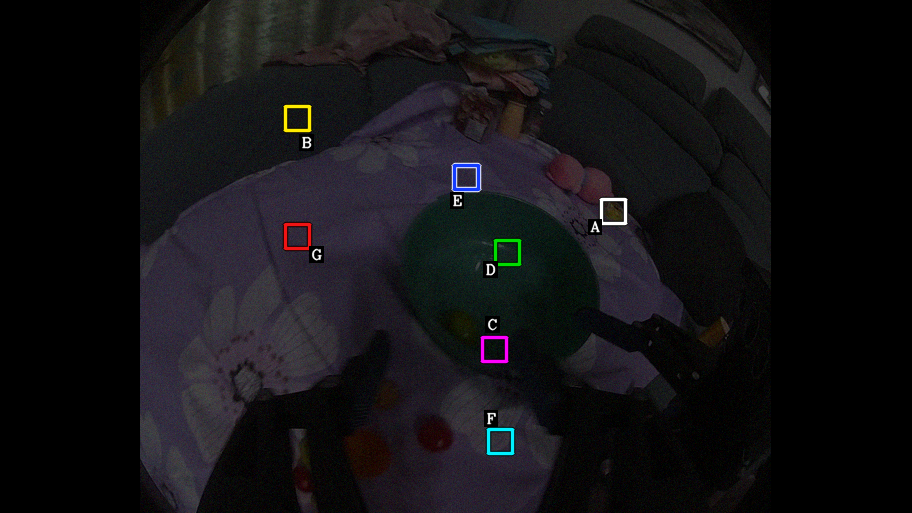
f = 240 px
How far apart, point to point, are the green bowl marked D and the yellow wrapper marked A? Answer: ~43.6 cm
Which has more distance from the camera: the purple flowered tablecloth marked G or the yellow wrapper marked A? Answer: the yellow wrapper
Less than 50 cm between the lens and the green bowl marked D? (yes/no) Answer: yes
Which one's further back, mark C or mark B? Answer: mark B
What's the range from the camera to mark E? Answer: ~41.0 cm
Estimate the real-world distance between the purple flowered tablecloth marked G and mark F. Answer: ~32.9 cm
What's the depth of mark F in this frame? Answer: ~17.0 cm
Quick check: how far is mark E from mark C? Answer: ~29.9 cm
